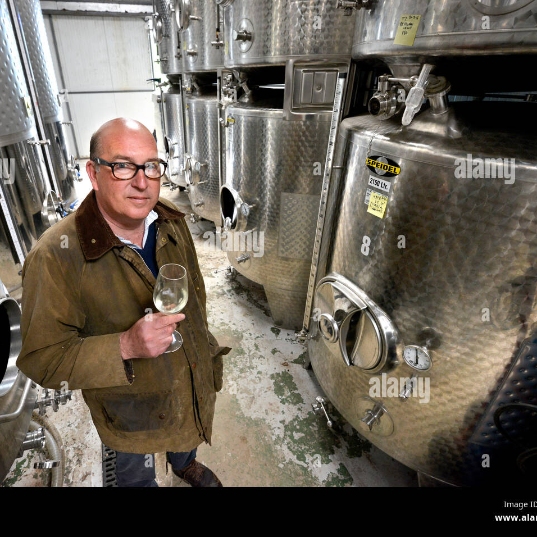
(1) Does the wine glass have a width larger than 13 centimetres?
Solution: nope
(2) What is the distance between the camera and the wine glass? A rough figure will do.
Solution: 85 centimetres
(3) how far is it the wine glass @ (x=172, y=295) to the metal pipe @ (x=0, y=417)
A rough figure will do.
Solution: 62 centimetres
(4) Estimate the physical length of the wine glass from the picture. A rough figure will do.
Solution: 19 centimetres
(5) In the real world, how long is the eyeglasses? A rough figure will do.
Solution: 17 centimetres
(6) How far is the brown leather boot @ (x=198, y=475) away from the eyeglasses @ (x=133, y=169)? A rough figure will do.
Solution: 103 centimetres
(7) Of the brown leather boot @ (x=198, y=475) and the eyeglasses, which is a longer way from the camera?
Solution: the brown leather boot
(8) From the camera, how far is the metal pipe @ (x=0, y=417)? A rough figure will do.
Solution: 103 centimetres
